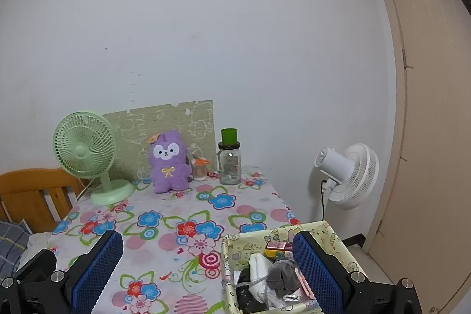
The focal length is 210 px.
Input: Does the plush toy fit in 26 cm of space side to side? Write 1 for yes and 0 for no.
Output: 1
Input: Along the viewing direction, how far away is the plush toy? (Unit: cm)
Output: 68.4 cm
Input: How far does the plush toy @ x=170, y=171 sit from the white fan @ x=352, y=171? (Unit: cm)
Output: 70.4 cm
